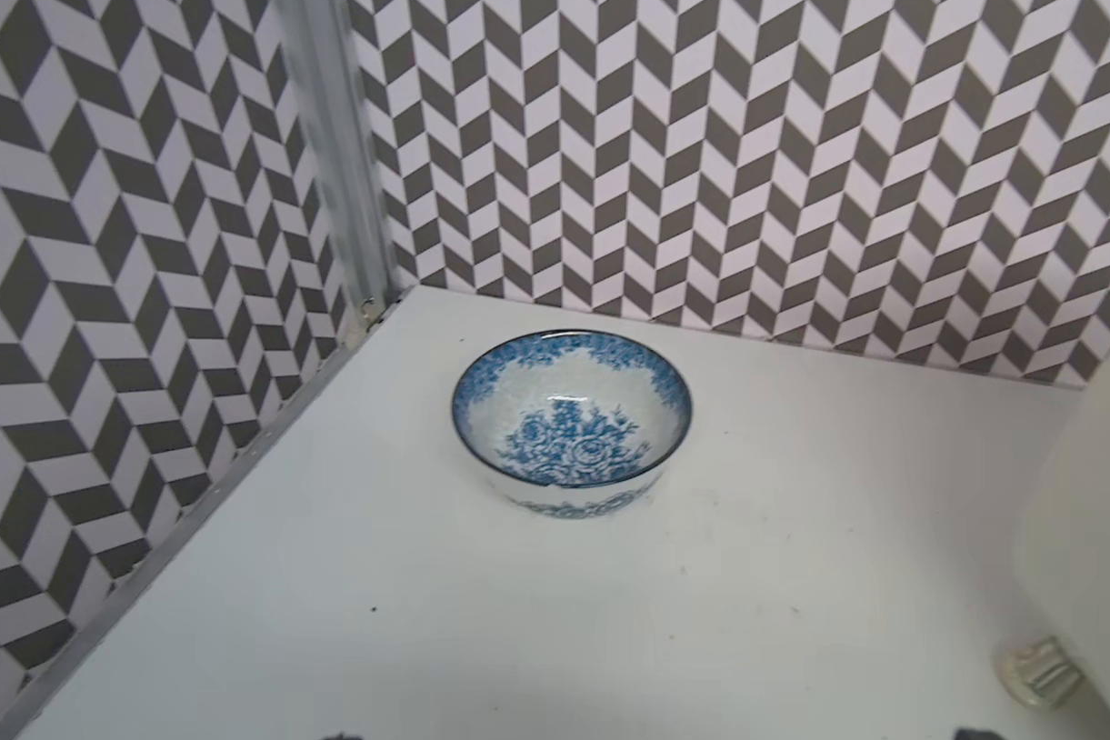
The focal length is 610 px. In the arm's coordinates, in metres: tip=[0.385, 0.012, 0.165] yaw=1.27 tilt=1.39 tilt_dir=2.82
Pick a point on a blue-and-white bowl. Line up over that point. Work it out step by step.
Blue-and-white bowl: pixel (573, 422)
Spot straight below the gripper: below the image
Offset right in the image ~ -0.011 m
Offset up in the image ~ 0.236 m
Image right, in the arm's axes = (cos(yaw), sin(yaw)) = (cos(1.27), sin(1.27)) = (0.296, 0.955)
Image up, in the arm's axes = (-sin(yaw), cos(yaw)) = (-0.955, 0.296)
Move = offset right * image right + offset up * image up = -0.011 * (0.296, 0.955) + 0.236 * (-0.955, 0.296) = (-0.229, 0.059) m
New position = tip + move = (0.385, 0.012) + (-0.229, 0.059) = (0.156, 0.071) m
Distance to move = sqrt((-0.229)**2 + 0.059**2) = 0.236 m
Already lined up (within 0.02 m)? 0.236 >= 0.02, so no
